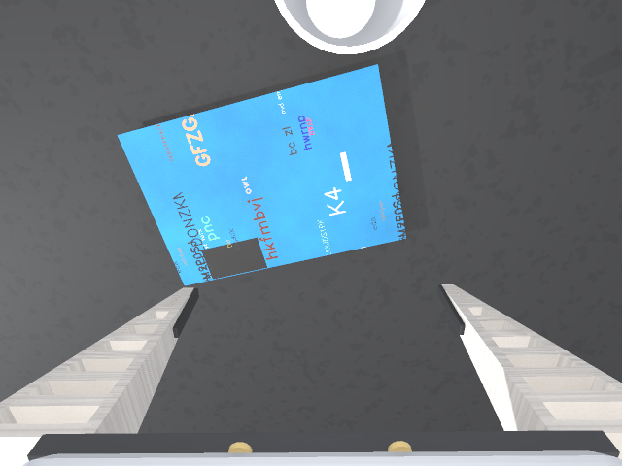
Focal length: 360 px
Q: distance from camera to the book located at (272,178)?
A: Roughly 24.5 cm.
Q: Range to the point at (286,265)?
A: Roughly 28.3 cm.
Q: Say the depth of the point at (604,43).
A: Roughly 21.9 cm.
Q: Give me the range from the camera to the point at (288,201).
A: Roughly 25.1 cm.
Q: How far would I have to move to get from the point at (105,95) to the book located at (272,178) in a straight line?
A: Roughly 12.0 cm.
